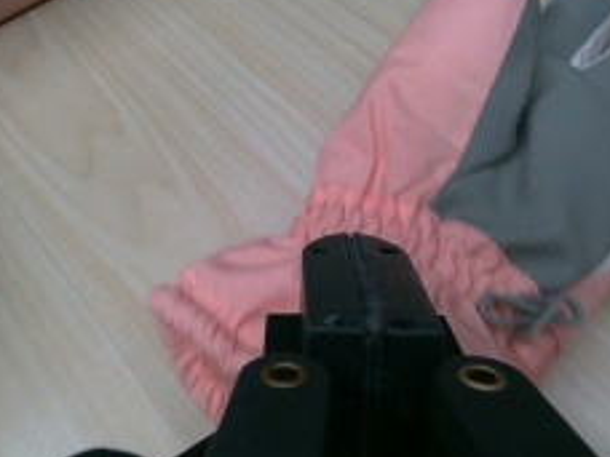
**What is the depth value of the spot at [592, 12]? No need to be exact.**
20 cm.

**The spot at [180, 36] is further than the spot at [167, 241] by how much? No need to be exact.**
6 cm.

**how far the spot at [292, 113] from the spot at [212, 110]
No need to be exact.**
3 cm.

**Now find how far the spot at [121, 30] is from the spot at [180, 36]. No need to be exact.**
3 cm.

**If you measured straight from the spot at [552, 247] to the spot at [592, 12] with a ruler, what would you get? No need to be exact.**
11 cm.

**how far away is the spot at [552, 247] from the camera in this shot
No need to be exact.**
14 cm.

